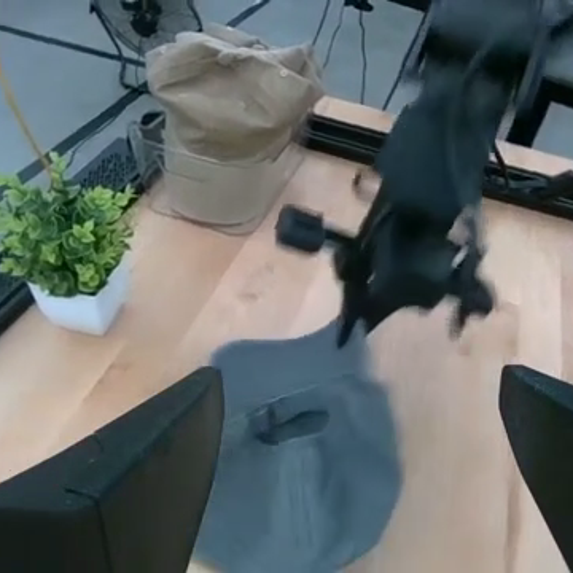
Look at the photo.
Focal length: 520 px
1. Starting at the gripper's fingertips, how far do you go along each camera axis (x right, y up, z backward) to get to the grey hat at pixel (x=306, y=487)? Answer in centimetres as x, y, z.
(-1.1, -13.1, -28.5)
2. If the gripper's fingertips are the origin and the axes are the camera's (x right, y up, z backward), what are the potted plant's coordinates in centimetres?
(-21.0, 7.3, -30.6)
